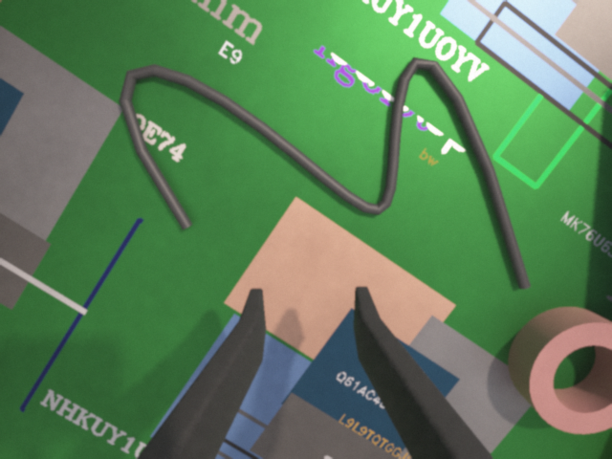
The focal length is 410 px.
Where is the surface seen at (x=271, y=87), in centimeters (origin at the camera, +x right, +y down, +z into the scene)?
(-1.5, -6.0, 17.6)

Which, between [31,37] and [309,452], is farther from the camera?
[309,452]

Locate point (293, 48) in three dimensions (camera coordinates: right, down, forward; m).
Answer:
(-0.005, -0.076, 0.173)

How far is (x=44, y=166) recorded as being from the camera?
0.181 m

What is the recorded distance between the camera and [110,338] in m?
0.194

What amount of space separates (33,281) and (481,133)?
212 mm

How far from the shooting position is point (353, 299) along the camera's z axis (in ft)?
0.632

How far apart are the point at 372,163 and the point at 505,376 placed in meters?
0.122

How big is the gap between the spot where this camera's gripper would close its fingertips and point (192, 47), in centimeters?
11.8

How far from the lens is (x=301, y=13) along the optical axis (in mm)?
171

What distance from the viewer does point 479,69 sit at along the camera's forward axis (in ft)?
0.577

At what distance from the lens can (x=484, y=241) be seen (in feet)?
0.619

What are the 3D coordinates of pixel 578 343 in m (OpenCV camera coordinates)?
(0.117, 0.049, 0.177)

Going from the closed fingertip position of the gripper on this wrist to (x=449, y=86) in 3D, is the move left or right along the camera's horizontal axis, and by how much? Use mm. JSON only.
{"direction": "right", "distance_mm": 59}

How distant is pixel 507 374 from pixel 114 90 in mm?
222

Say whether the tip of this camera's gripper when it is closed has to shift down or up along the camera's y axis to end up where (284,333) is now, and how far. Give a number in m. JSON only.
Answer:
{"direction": "down", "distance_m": 0.020}

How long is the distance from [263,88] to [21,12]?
0.103m

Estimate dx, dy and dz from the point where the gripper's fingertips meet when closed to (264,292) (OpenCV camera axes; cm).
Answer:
(-2.0, 0.0, 4.4)

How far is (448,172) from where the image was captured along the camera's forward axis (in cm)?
18.3

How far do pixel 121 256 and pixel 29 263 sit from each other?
0.042m

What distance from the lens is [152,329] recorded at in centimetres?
19.4

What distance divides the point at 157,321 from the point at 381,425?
0.120 m

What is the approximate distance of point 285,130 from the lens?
179 mm

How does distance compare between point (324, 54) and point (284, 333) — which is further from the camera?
point (284, 333)
